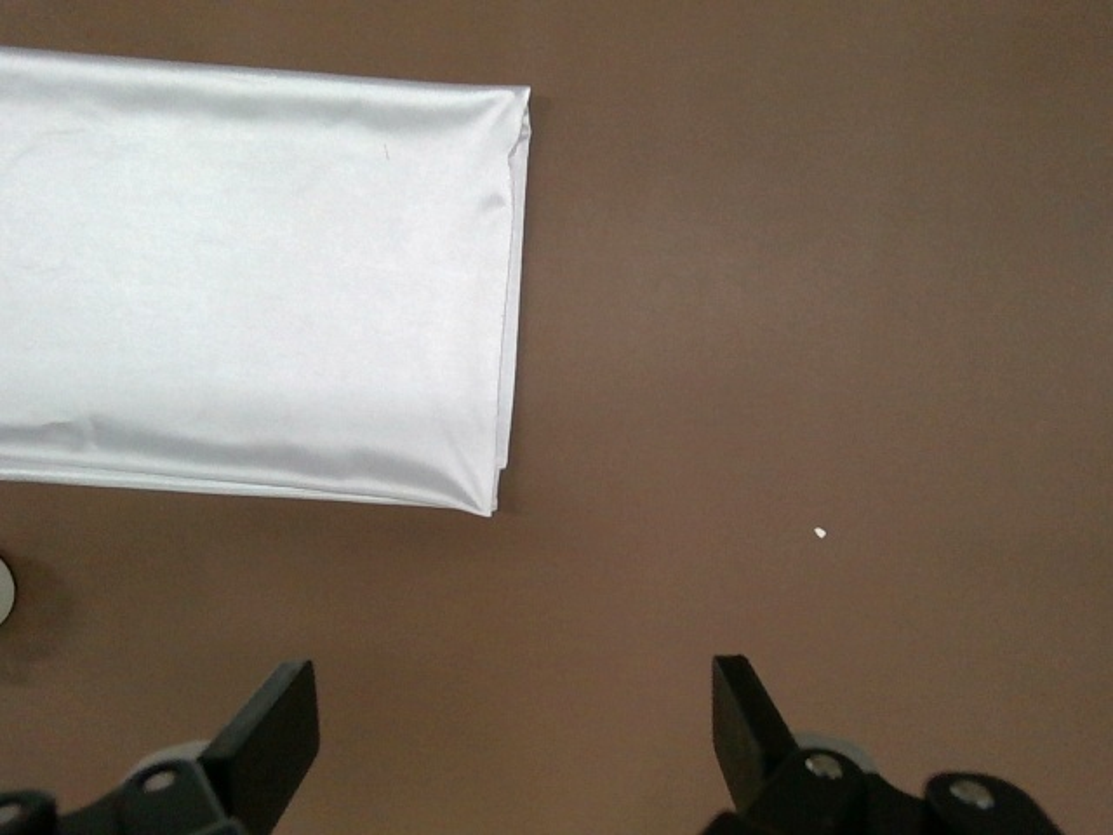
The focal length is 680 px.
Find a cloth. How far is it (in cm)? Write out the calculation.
Location: (261, 265)
Edges: (236, 492), (267, 72)
Size in the image = √((267 − 236)² + (492 − 72)²) = 421 px
Real size ≈ 34.8 cm
Distance from the camera = focal length × real size / size in the image = 680 × 34.8 / 421 = 56.2 cm
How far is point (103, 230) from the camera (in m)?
0.555
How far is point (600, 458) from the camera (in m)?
0.585
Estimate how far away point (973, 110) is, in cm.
55.2
